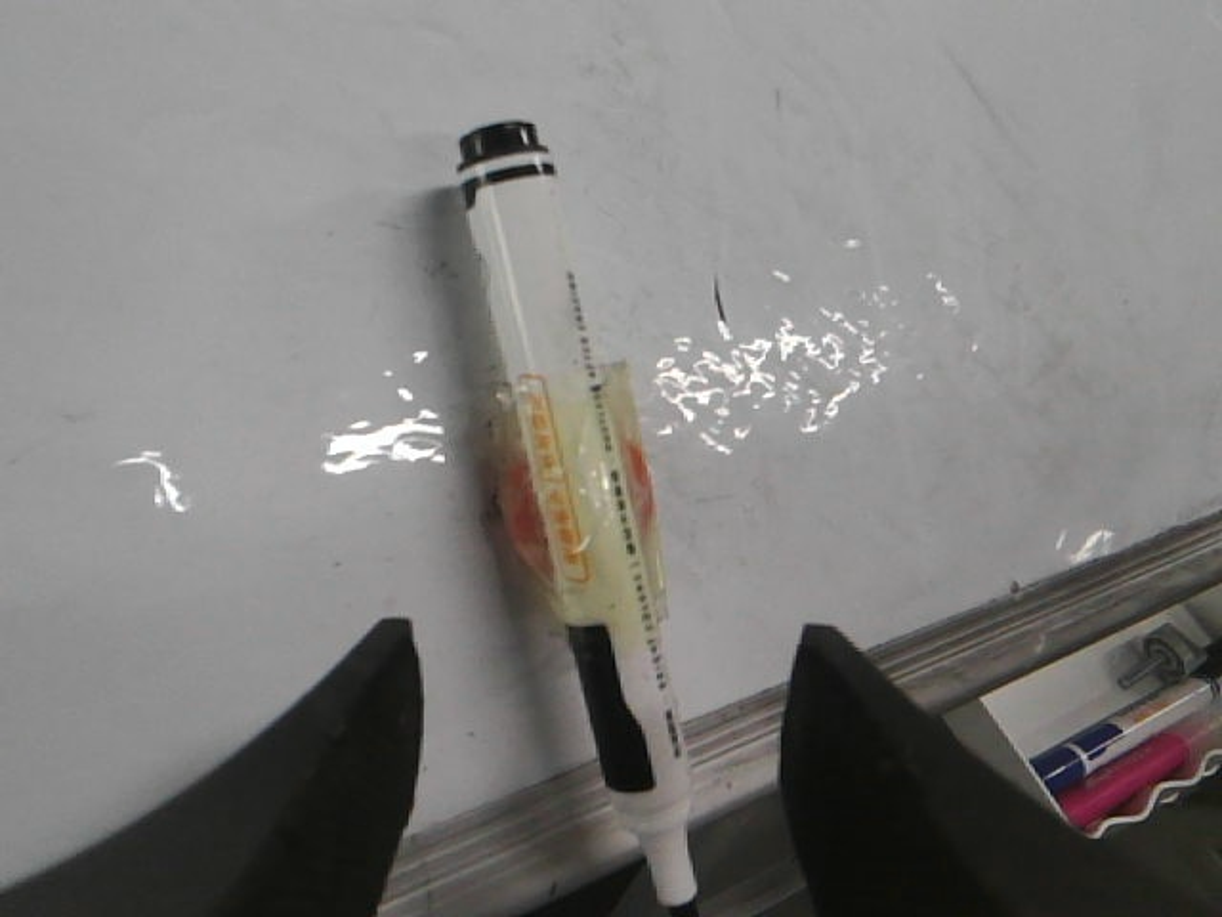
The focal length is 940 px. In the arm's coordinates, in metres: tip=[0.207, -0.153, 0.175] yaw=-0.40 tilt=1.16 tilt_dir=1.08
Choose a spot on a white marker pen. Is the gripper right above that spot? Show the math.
White marker pen: at (583, 469)
Going straight down, the gripper lands at: (514, 876)
Offset right in the picture ~ -0.004 m
Offset up in the picture ~ 0.042 m
Picture right, in the arm's axes = (cos(yaw), sin(yaw)) = (cos(-0.40), sin(-0.40)) = (0.921, -0.389)
Picture up, in the arm's axes = (-sin(yaw), cos(yaw)) = (0.389, 0.921)
Move = offset right * picture right + offset up * picture up = -0.004 * (0.921, -0.389) + 0.042 * (0.389, 0.921) = (0.013, 0.040) m
New position = tip + move = (0.207, -0.153) + (0.013, 0.040) = (0.220, -0.113) m
Length of the move = sqrt(0.013**2 + 0.040**2) = 0.042 m
Lined up (within 0.02 m)? 0.042 >= 0.02, so no
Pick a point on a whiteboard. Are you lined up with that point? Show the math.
Whiteboard: at (948, 209)
Going straight down, the gripper lands at: (514, 876)
Offset right in the picture ~ 0.075 m
Offset up in the picture ~ 0.127 m
Picture right, in the arm's axes = (cos(yaw), sin(yaw)) = (cos(-0.40), sin(-0.40)) = (0.921, -0.389)
Picture up, in the arm's axes = (-sin(yaw), cos(yaw)) = (0.389, 0.921)
Move = offset right * picture right + offset up * picture up = 0.075 * (0.921, -0.389) + 0.127 * (0.389, 0.921) = (0.118, 0.088) m
New position = tip + move = (0.207, -0.153) + (0.118, 0.088) = (0.325, -0.065) m
Length of the move = sqrt(0.118**2 + 0.088**2) = 0.147 m
Lined up (within 0.02 m)? 0.147 >= 0.02, so no
